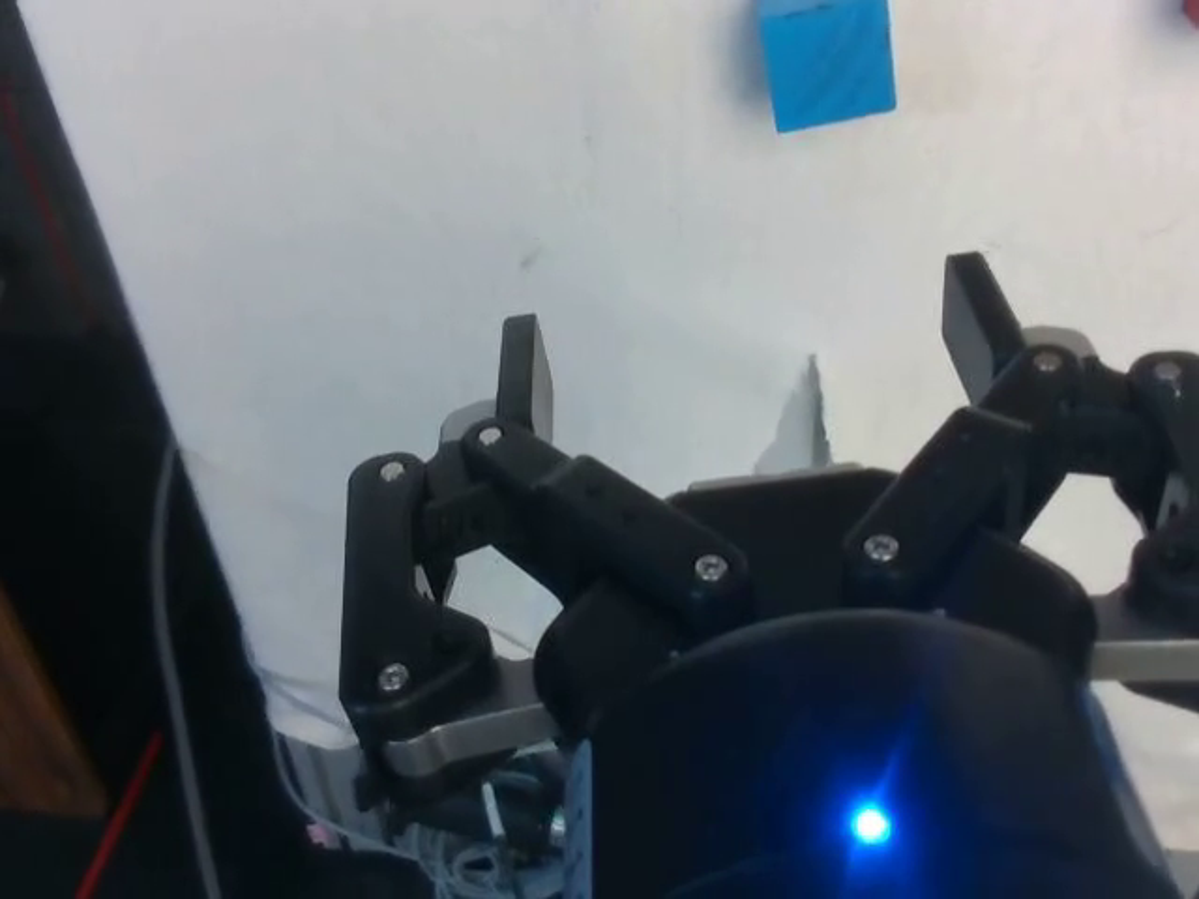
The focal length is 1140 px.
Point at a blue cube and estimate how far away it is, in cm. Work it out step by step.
Pixel: (830, 66)
Edge pixels: (767, 66), (892, 56)
Span in the image = sqrt((892 - 767)^2 + (66 - 56)^2) = 125 px
Real span: about 4.8 cm
Distance from the camera = focal length * real span / span in the image = 1140 * 4.8 / 125 = 43.8 cm
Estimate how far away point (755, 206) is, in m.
0.549
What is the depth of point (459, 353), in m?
0.626
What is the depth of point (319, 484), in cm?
70.0
